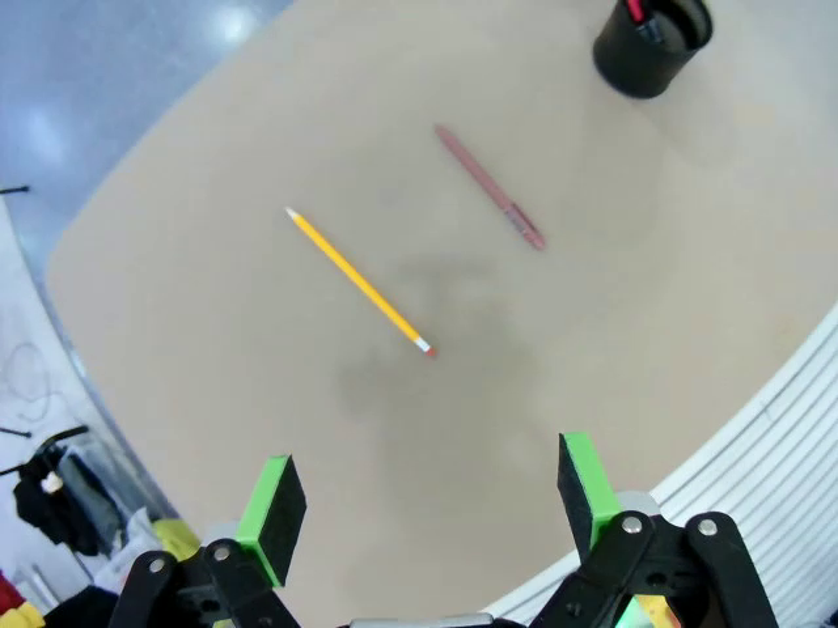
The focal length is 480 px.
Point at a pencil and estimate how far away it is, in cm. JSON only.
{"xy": [297, 219], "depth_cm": 40.9}
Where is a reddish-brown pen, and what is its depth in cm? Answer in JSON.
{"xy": [507, 206], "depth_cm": 39.3}
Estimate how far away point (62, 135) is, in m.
1.465
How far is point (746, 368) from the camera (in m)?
0.382
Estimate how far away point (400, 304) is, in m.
0.410
